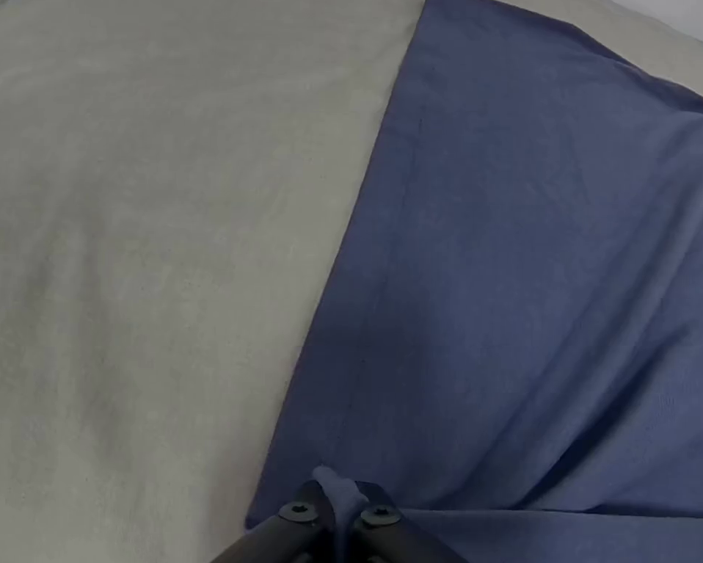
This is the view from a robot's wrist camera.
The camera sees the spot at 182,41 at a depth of 27.0 cm.
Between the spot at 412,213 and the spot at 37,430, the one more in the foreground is the spot at 37,430.
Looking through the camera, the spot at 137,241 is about 15.7 cm away.
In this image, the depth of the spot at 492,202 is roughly 18.6 cm.
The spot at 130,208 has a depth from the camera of 16.7 cm.
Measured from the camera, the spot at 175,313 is 14.1 cm away.
